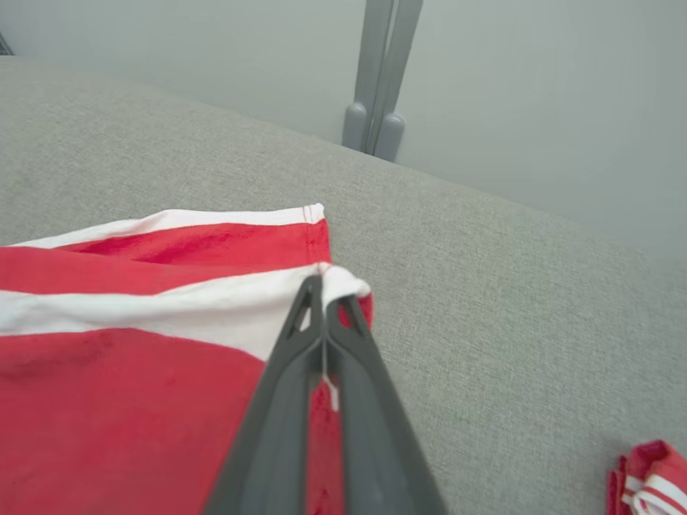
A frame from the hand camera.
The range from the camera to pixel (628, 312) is 303 millimeters.
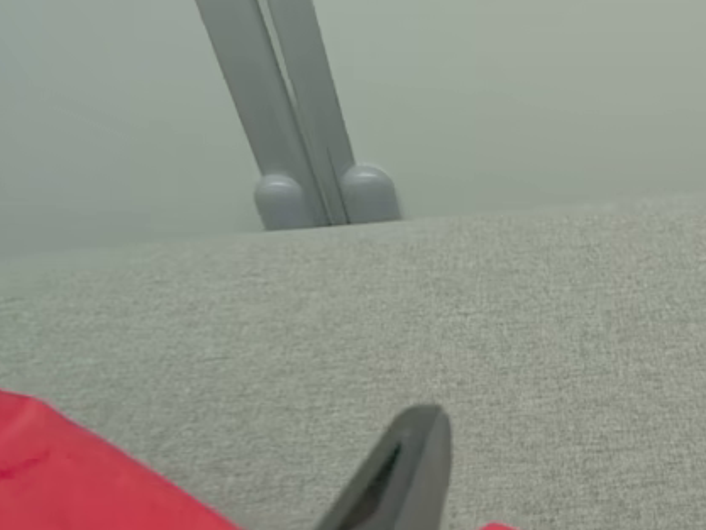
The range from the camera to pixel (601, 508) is 226 millimeters.
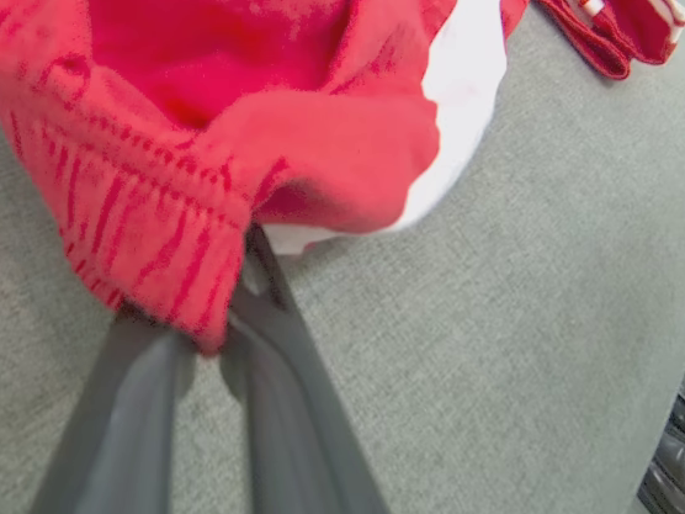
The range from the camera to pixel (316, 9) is 142 millimeters.
